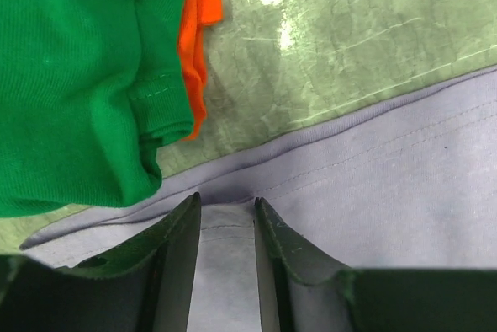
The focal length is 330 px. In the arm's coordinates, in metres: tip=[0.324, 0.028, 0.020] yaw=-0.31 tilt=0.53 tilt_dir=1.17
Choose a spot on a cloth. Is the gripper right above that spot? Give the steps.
Cloth: pixel (79, 97)
Going straight down, the gripper lands at: (227, 194)
Offset right in the image ~ -0.041 m
Offset up in the image ~ 0.054 m
Image right, in the arm's axes = (cos(yaw), sin(yaw)) = (cos(-0.31), sin(-0.31)) = (0.952, -0.305)
Image up, in the arm's axes = (-sin(yaw), cos(yaw)) = (0.305, 0.952)
Move = offset right * image right + offset up * image up = -0.041 * (0.952, -0.305) + 0.054 * (0.305, 0.952) = (-0.023, 0.064) m
Goal = tip + move = (0.324, 0.028) + (-0.023, 0.064) = (0.301, 0.092) m
Length of the move = sqrt((-0.023)**2 + 0.064**2) = 0.068 m
Lined up (within 0.02 m)? 0.068 >= 0.02, so no
